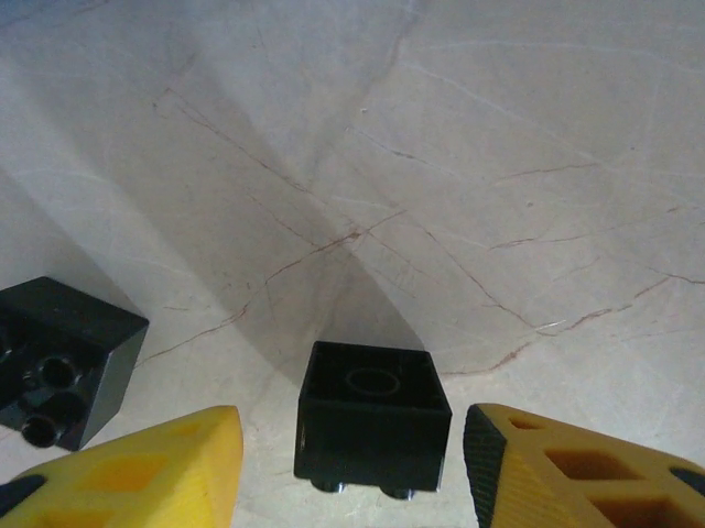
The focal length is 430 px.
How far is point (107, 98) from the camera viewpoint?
10.6 cm

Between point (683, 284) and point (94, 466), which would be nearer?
point (94, 466)

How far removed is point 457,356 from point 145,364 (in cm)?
8.7

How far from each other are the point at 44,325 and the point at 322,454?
70 mm

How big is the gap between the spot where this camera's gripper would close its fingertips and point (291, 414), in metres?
0.036

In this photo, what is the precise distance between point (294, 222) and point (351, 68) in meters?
0.040

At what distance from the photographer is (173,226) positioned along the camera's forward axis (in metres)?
0.113

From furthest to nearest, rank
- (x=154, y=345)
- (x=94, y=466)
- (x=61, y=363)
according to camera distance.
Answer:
(x=154, y=345) → (x=61, y=363) → (x=94, y=466)

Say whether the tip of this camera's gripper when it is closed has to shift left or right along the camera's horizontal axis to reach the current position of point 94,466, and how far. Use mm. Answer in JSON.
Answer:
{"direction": "left", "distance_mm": 40}

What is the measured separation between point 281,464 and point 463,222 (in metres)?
0.087

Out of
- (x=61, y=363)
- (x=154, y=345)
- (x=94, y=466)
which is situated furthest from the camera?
(x=154, y=345)

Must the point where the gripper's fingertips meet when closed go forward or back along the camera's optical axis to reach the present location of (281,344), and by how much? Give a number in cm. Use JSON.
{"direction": "forward", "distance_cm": 2.6}

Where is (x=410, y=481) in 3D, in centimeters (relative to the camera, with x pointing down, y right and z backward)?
(4.6, 1.3, -9.1)

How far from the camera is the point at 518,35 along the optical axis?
0.100m

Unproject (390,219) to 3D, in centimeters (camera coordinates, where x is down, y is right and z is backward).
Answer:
(-1.2, 1.1, -11.1)

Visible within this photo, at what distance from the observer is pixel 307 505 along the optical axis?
0.130m

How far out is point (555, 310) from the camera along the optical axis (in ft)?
0.376

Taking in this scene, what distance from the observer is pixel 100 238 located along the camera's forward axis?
0.114 metres

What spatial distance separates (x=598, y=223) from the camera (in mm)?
109

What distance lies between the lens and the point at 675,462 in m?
0.065

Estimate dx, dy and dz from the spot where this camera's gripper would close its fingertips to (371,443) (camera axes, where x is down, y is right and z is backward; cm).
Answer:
(0.2, 0.4, 0.4)

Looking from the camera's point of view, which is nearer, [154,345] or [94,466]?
[94,466]

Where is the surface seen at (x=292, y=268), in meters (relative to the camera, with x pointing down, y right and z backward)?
(0.001, -0.014, -0.114)

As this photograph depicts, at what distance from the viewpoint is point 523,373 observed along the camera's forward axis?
11.9 centimetres

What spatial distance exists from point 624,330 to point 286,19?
0.117 meters

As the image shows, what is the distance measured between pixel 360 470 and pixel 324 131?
78 millimetres

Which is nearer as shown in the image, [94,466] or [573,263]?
[94,466]
